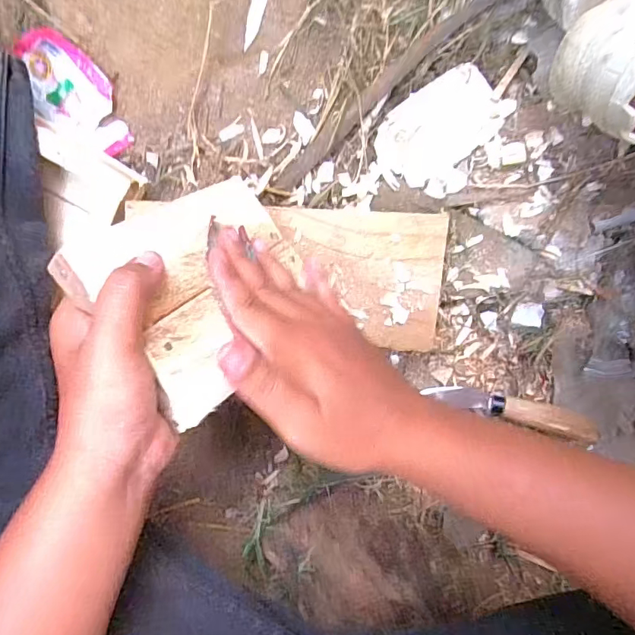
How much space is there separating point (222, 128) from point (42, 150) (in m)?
0.15

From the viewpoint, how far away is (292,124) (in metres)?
0.43

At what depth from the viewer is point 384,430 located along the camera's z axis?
0.27m

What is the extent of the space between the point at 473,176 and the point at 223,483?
0.40 metres

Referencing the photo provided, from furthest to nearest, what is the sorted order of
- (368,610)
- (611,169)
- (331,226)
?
(368,610)
(611,169)
(331,226)

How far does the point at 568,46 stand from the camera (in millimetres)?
360

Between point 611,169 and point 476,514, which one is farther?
point 611,169

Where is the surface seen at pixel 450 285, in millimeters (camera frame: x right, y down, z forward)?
(128, -31, 469)

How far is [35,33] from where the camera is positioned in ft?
1.29

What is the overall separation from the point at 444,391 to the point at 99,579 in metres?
0.35

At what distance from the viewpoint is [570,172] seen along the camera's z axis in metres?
0.44

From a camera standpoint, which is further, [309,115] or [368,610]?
[368,610]

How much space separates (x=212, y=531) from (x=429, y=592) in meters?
0.24

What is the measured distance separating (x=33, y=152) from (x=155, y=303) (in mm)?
218

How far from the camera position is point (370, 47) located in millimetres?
428

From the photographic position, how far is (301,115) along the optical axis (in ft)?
1.42

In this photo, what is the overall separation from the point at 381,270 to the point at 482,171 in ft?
0.47

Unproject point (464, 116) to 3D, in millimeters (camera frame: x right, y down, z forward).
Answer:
(132, -181, 436)

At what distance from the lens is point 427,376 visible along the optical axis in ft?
1.63

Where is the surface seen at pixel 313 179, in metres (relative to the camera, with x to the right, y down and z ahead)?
(-0.004, -0.128, 0.451)

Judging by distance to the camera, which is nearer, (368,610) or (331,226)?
(331,226)

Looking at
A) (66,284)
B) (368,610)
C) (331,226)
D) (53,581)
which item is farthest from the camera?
(368,610)

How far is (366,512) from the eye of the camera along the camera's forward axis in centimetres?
49.7
